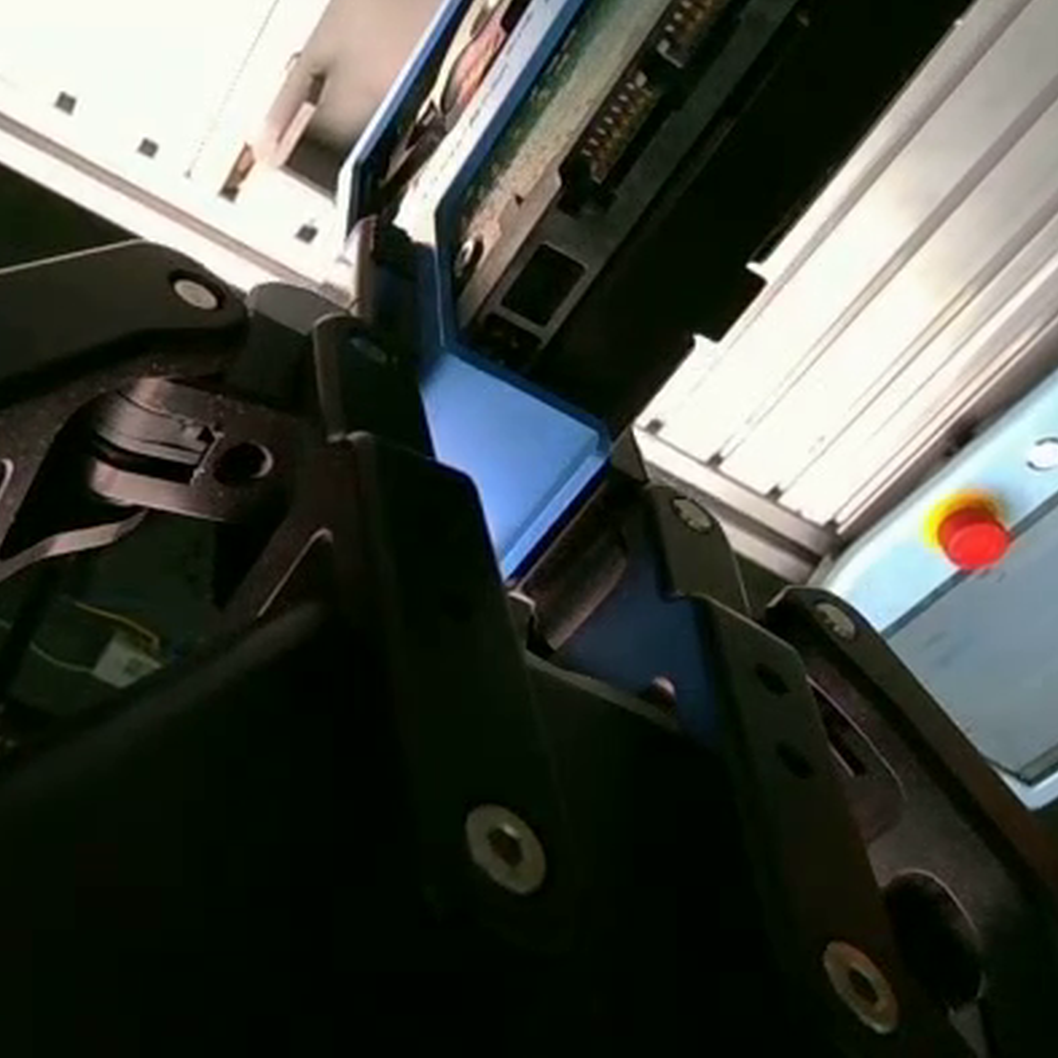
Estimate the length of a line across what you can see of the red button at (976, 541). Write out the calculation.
True size ≈ 2.9 cm
Edge pixels: (949, 514), (994, 559)
Apparent size = √((994 − 949)² + (559 − 514)²) = 64 px
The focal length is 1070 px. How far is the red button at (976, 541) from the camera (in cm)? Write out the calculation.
Distance from the camera = focal length × true size ÷ apparent size = 1070 × 2.9 ÷ 64 = 48.5 cm
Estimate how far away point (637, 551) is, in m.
0.12
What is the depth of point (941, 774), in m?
0.11
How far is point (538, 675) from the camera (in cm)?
9.3
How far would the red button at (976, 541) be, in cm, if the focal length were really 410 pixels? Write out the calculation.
Distance from the camera = focal length × true size ÷ apparent size = 410 × 2.9 ÷ 64 = 18.6 cm
